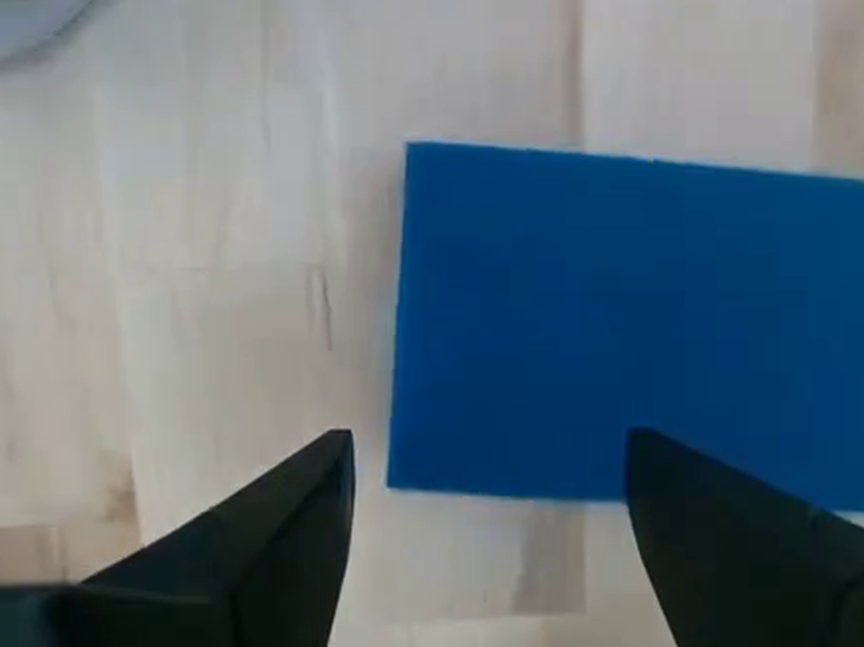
Tell me whether the blue sponge is above or below the gripper axis in the wrist view, and how far.
1. down by 23mm 2. up by 23mm
Answer: 2. up by 23mm
is the blue sponge more right than the gripper fingers
1. No 2. Yes
Answer: 2. Yes
How far must you still advance to be level with the blue sponge?
1. 2mm 2. 4mm 3. 9mm 4. 19mm
Answer: 4. 19mm
